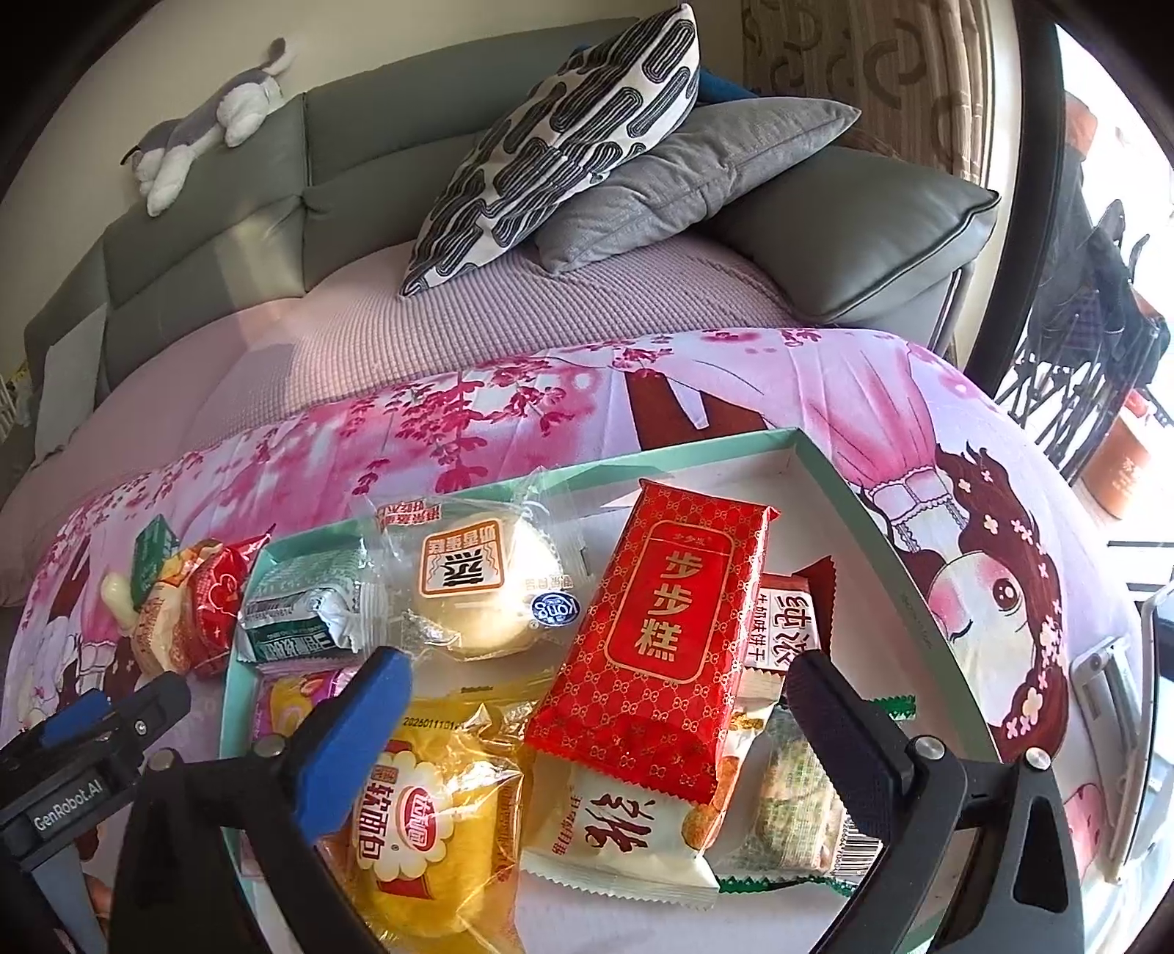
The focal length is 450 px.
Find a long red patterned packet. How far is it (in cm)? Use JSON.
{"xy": [637, 707], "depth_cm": 12.8}
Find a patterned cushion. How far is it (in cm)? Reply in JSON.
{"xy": [572, 157], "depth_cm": 32.3}
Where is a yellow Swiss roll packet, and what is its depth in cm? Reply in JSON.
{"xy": [438, 809], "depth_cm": 10.4}
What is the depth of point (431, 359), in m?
0.360
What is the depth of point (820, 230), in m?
0.344
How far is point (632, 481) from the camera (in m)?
0.216
